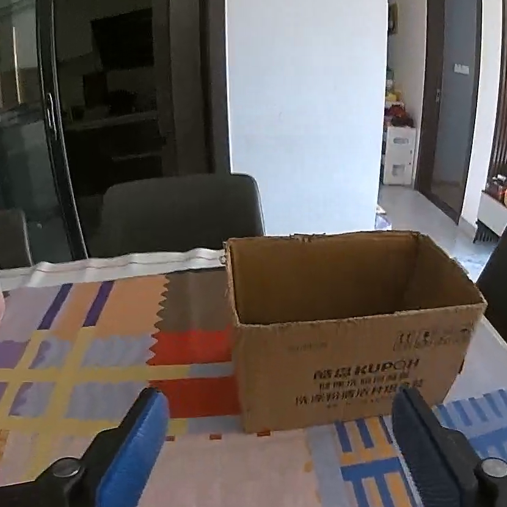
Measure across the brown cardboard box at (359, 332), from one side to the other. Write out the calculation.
True size ~ 20.2 cm
Opposite edges: (352, 233), (365, 416)
Apparent size = sqrt((365 - 352)**2 + (416 - 233)**2) = 183 px
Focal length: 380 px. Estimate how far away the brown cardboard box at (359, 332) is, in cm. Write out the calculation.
Distance from the camera = focal length * true size / apparent size = 380 * 20.2 / 183 = 41.9 cm
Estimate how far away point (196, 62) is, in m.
1.24
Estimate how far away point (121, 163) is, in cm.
246.6
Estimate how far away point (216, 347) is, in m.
0.49
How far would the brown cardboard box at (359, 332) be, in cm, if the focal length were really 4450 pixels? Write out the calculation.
Distance from the camera = focal length * true size / apparent size = 4450 * 20.2 / 183 = 491.2 cm
